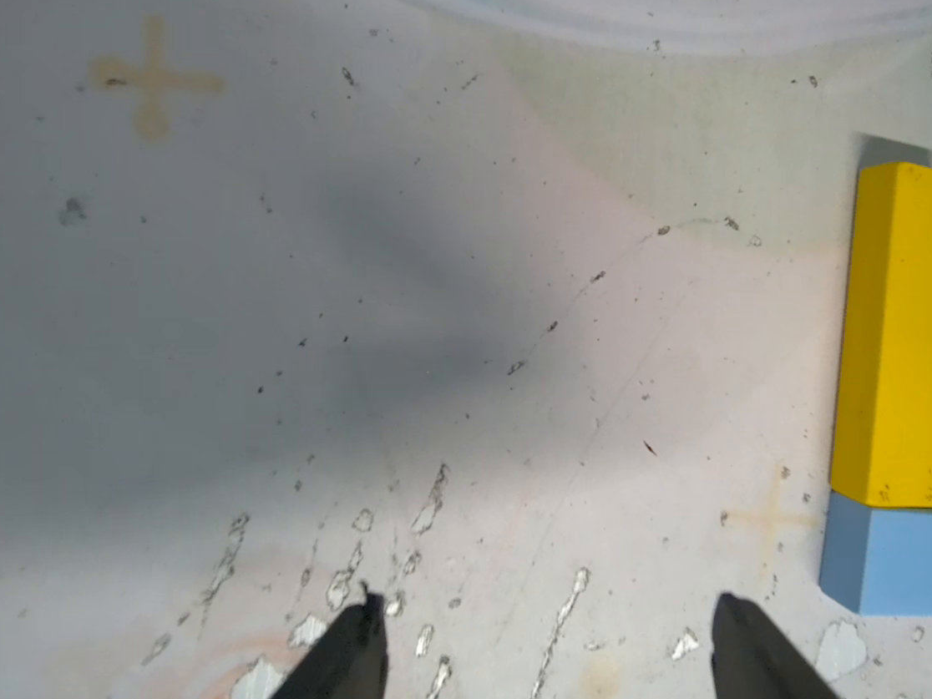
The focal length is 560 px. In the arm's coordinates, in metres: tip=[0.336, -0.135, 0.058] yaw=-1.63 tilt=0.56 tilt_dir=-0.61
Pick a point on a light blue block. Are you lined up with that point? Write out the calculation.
Light blue block: at (909, 561)
Spot straight below the gripper: (493, 505)
Gap right in the image: about 0.115 m
Gap up in the image: about -0.022 m
Image right, in the arm's axes = (cos(yaw), sin(yaw)) = (cos(-1.63), sin(-1.63)) = (-0.059, -0.998)
Image up, in the arm's axes = (-sin(yaw), cos(yaw)) = (0.998, -0.059)
Move = gap right * image right + gap up * image up = 0.115 * (-0.059, -0.998) + (-0.022) * (0.998, -0.059) = (-0.029, -0.113) m
New position = tip + move = (0.336, -0.135) + (-0.029, -0.113) = (0.307, -0.248) m
Length of the move = sqrt((-0.029)^2 + (-0.113)^2) = 0.117 m
Lined up (within 0.02 m)? 0.117 >= 0.02, so no
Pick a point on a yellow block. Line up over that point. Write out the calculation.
Yellow block: at (914, 203)
Spot straight below the gripper: (493, 505)
Gap right in the image: about 0.115 m
Gap up in the image: about 0.072 m
Image right, in the arm's axes = (cos(yaw), sin(yaw)) = (cos(-1.63), sin(-1.63)) = (-0.059, -0.998)
Image up, in the arm's axes = (-sin(yaw), cos(yaw)) = (0.998, -0.059)
Move = gap right * image right + gap up * image up = 0.115 * (-0.059, -0.998) + 0.072 * (0.998, -0.059) = (0.065, -0.119) m
New position = tip + move = (0.336, -0.135) + (0.065, -0.119) = (0.401, -0.254) m
Length of the move = sqrt(0.065^2 + (-0.119)^2) = 0.136 m
Lined up to begin with (within 0.02 m)? 0.136 >= 0.02, so no
